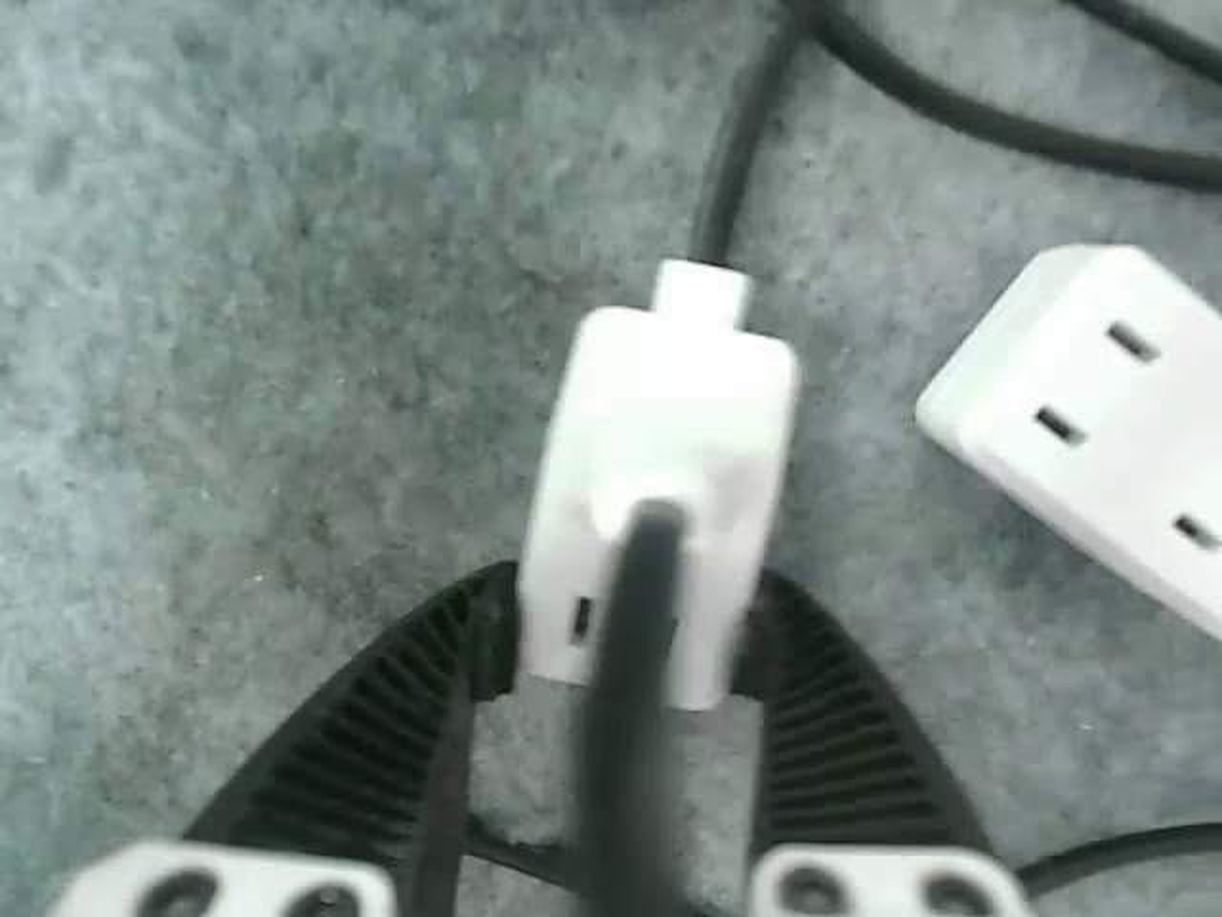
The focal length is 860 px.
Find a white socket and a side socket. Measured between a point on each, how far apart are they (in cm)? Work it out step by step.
White socket: pixel (669, 413), depth ≈ 10.4 cm
Side socket: pixel (1110, 419), depth ≈ 9.9 cm
Gap in the image plane ≈ 5.0 cm
Depth gap = 10.4 - 9.9 = 0.5 cm
Total distance = √(gap in the image plane² + depth gap²) = √(5.0² + 0.5²) = 5.0 cm
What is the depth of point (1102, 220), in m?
0.12
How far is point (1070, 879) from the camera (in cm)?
12.8
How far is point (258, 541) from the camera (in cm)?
13.3
